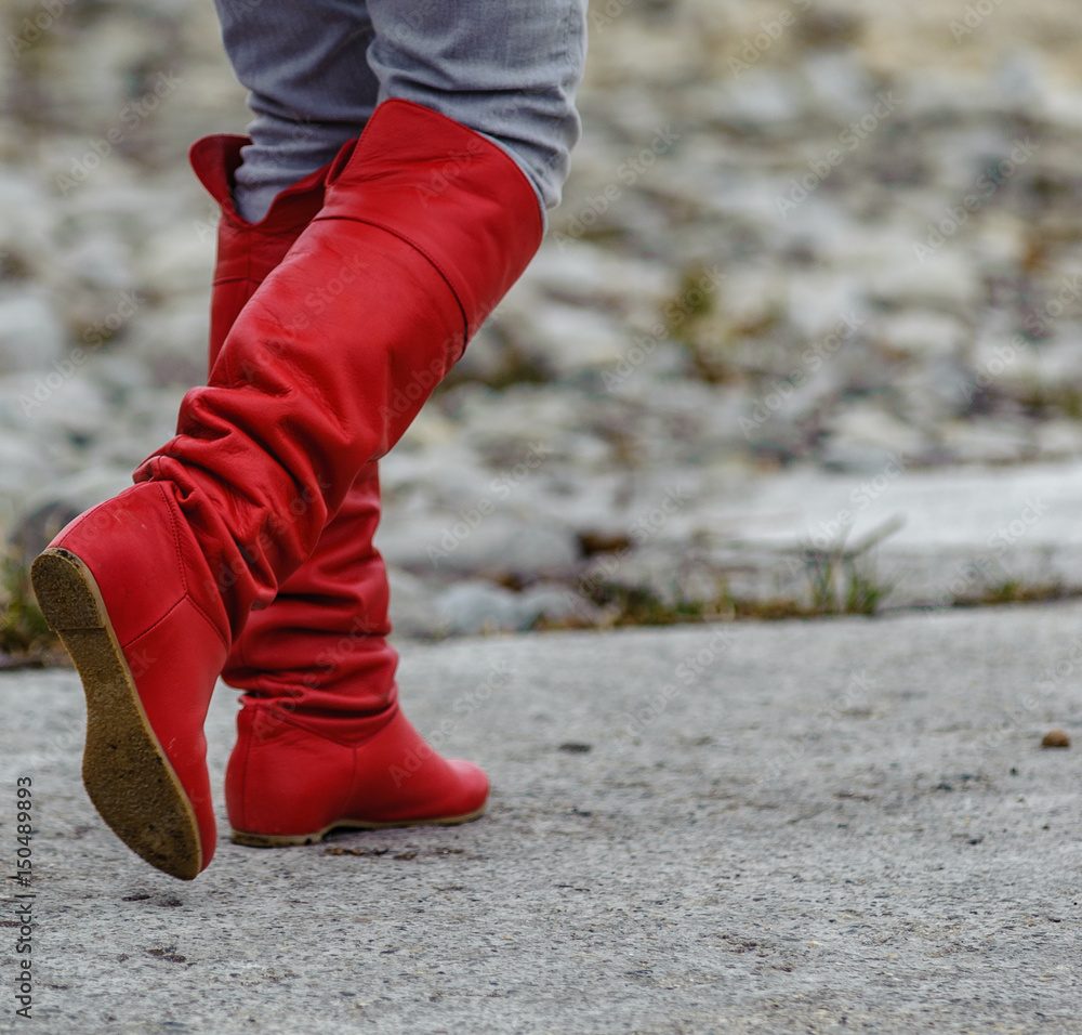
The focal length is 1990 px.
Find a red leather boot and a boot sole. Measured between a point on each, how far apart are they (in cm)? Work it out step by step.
Red leather boot: pixel (282, 469), depth: about 137.2 cm
Boot sole: pixel (118, 723), depth: about 131.0 cm
Offset in the image plane: about 19.7 cm
Depth offset = 137.2 - 131.0 = 6.2 cm
Total distance = sqrt(offset in the image plane^2 + depth offset^2) = sqrt(19.7^2 + 6.2^2) = 20.7 cm
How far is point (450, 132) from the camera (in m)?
1.44
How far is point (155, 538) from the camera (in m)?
1.32
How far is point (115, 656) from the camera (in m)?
1.31
